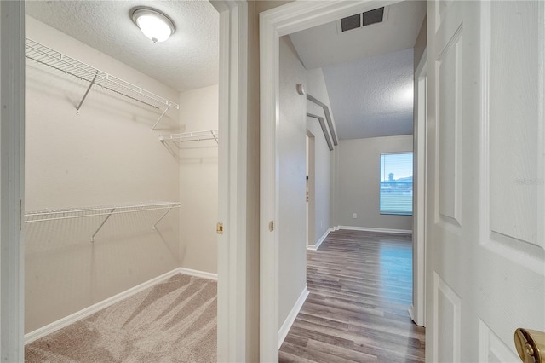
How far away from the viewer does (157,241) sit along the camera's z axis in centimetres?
259

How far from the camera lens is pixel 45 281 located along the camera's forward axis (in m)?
1.68

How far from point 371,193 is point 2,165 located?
607 cm

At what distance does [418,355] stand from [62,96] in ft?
11.1

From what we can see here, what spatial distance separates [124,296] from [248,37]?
8.54ft

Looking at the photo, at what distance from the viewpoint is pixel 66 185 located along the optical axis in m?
1.81

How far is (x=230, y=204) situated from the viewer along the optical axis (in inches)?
42.8

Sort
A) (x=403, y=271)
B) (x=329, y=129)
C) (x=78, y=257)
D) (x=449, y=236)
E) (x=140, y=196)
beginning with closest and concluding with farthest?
1. (x=449, y=236)
2. (x=78, y=257)
3. (x=140, y=196)
4. (x=403, y=271)
5. (x=329, y=129)

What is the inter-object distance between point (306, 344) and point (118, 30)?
282 cm

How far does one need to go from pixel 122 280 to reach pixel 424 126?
3194mm

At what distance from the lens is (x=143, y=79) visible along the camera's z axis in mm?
2398

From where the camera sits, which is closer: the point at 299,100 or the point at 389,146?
the point at 299,100

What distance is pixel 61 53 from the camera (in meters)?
1.74

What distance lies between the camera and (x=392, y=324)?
1.85m

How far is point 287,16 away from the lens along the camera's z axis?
3.91 feet

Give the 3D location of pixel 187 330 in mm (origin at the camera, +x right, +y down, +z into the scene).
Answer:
(-690, 1210, 1758)

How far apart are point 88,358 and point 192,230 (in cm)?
146

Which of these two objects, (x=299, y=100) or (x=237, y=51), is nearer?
(x=237, y=51)

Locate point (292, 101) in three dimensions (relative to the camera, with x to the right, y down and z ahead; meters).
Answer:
(0.17, -0.68, 1.85)

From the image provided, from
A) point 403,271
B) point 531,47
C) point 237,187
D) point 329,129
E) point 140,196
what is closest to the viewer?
point 531,47

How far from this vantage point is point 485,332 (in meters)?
0.50

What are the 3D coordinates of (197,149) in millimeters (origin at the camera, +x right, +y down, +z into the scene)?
(-956, -405, 2740)

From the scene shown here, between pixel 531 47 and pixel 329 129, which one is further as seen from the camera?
pixel 329 129
